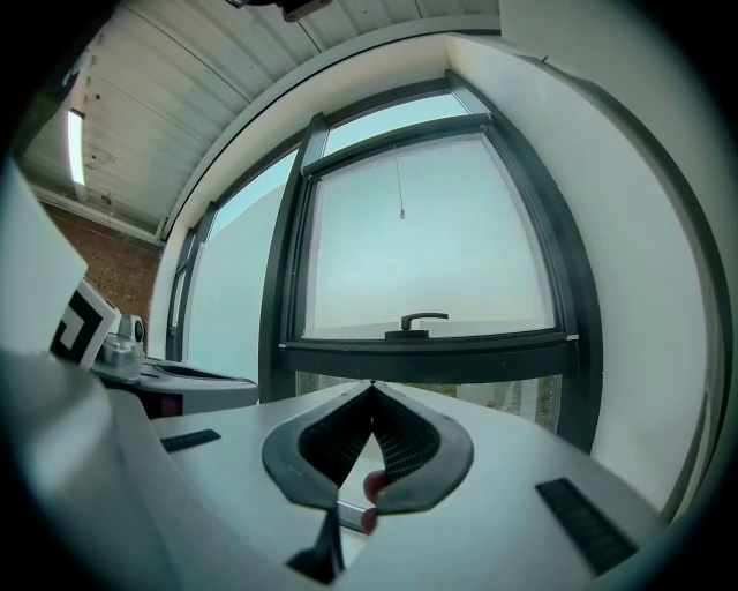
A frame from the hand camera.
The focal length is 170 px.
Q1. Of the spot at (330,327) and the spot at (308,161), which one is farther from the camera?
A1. the spot at (308,161)

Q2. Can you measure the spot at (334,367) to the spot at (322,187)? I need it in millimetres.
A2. approximately 798 mm

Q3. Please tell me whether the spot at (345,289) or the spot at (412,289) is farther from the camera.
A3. the spot at (345,289)

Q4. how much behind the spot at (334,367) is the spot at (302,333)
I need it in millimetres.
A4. approximately 127 mm

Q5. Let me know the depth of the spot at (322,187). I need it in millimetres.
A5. approximately 749 mm

